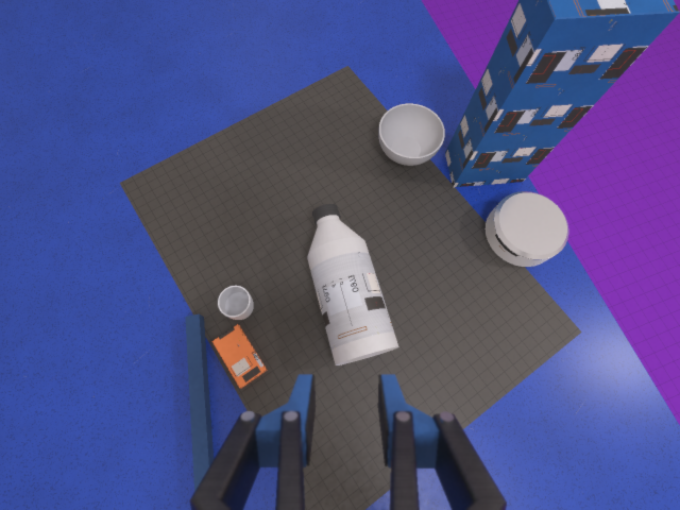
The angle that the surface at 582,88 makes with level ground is 90°.
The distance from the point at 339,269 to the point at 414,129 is 24.0 centimeters.
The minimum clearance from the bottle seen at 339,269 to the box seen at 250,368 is 7.3 centimeters.
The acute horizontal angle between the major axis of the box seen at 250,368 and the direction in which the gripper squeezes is 54°.
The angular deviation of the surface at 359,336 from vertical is 81°.
